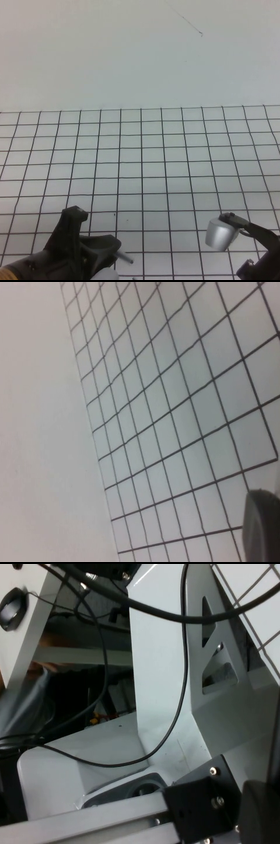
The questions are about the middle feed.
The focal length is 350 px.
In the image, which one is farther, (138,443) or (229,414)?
(138,443)

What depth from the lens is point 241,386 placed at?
1.388 feet

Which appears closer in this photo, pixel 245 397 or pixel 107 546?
pixel 245 397

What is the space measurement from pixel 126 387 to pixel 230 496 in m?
0.288

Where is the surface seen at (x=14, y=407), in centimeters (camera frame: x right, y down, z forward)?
(-21.2, -2.4, 60.5)

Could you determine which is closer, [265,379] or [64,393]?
[265,379]

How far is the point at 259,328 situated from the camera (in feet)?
1.326

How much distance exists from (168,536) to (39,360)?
0.394 meters

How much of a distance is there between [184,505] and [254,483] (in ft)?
0.441

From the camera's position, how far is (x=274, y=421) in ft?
1.254

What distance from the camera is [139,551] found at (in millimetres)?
600

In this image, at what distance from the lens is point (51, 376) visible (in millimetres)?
675

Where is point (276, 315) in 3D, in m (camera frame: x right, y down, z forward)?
(0.149, -0.116, 0.384)

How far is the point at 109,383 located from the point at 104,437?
11.0cm

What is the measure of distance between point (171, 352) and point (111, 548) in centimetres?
35.6

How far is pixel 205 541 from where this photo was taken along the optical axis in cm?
46.8

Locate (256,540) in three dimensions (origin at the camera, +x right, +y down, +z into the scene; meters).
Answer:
(0.031, 0.031, 0.093)

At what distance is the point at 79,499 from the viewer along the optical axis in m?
0.621

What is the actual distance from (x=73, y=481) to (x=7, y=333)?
0.292 meters

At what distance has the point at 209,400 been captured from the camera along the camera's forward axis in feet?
1.535

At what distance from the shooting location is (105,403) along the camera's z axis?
692 mm
